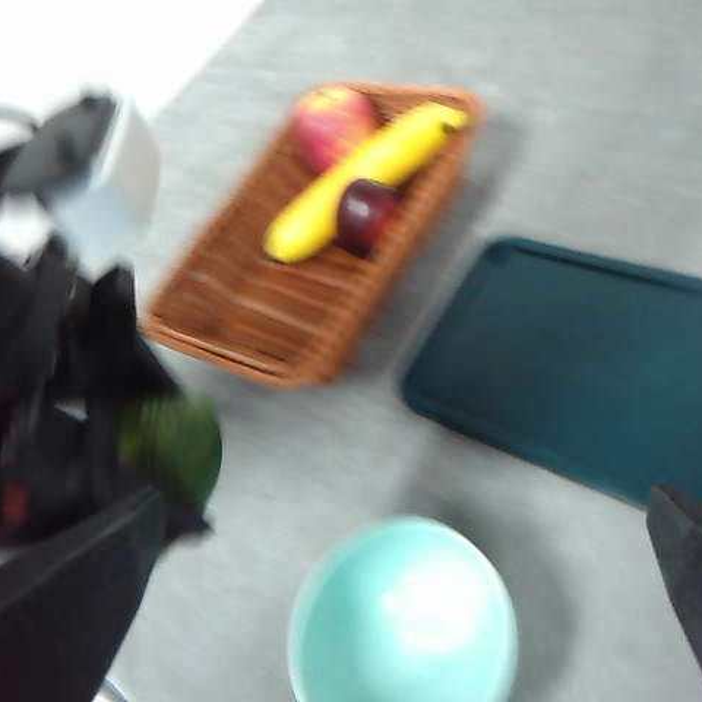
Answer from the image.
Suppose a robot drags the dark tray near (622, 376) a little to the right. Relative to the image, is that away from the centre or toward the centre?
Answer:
Away from the centre.
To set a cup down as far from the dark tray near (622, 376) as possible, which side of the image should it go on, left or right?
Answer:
Left.
